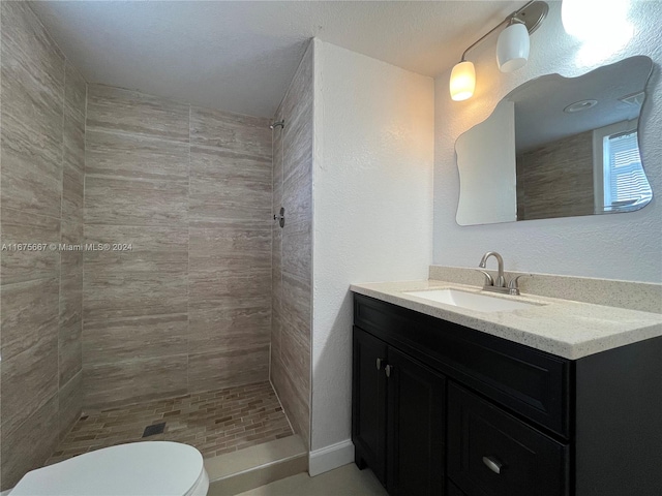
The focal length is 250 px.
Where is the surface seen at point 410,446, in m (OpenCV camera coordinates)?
(0.29, 0.74, 0.94)

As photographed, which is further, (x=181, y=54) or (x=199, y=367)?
(x=199, y=367)

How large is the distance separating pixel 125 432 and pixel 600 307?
2335 mm

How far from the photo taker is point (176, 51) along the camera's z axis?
1.35 meters

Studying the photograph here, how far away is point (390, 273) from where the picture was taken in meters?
1.43

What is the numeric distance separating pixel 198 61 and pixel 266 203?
3.14ft

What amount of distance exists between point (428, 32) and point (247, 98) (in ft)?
3.92

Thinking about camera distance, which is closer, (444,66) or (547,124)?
(547,124)

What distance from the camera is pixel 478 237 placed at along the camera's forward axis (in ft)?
4.35

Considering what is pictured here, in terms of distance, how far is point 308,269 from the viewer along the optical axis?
1.30 m

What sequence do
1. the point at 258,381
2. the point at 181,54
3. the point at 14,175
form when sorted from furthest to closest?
the point at 258,381, the point at 181,54, the point at 14,175

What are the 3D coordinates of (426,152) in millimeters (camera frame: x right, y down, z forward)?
(583, -583, 1553)

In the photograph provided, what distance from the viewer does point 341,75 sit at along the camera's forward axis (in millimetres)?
1317

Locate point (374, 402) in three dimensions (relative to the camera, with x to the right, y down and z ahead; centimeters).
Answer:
(20, 69, 114)

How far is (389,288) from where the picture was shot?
1.21 metres

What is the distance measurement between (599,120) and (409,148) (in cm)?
78

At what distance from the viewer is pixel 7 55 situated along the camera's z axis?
1.02 m

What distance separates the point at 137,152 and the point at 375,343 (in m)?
1.94

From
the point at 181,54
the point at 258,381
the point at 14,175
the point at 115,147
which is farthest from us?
the point at 258,381

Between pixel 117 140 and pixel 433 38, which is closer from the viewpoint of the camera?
pixel 433 38

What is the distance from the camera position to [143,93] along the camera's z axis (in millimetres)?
1741

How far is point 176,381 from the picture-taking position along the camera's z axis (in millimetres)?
1816

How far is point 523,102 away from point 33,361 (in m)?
2.53
